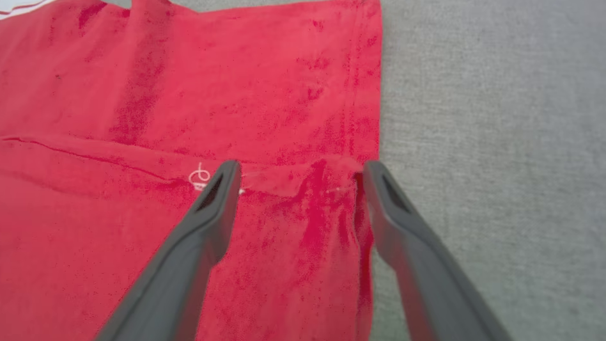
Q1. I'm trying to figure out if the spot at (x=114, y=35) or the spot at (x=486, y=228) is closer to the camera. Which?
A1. the spot at (x=486, y=228)

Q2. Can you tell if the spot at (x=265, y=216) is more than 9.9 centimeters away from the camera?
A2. yes

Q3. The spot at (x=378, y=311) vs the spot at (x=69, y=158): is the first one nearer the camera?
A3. yes

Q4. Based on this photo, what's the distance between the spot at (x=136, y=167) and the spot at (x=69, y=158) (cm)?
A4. 4 centimeters

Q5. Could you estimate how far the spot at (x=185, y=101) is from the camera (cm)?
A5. 18 centimeters

